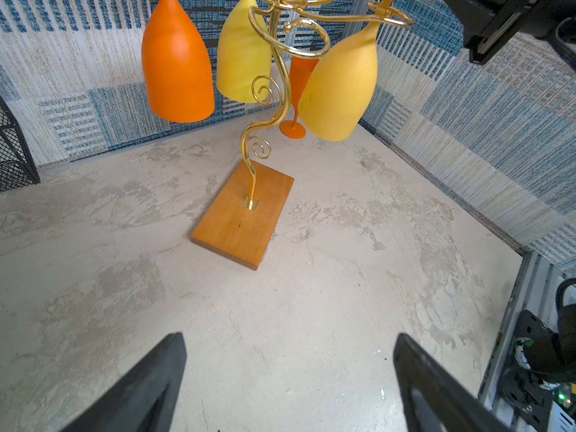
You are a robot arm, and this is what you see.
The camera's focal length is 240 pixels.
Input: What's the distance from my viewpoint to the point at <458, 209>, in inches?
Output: 25.5 inches
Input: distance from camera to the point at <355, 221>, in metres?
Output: 0.531 metres
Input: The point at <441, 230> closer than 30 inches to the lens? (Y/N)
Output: Y
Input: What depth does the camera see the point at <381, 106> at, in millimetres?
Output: 765 millimetres
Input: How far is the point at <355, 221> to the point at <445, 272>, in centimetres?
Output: 20.9 centimetres
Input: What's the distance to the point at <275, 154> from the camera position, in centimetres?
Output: 59.2 centimetres
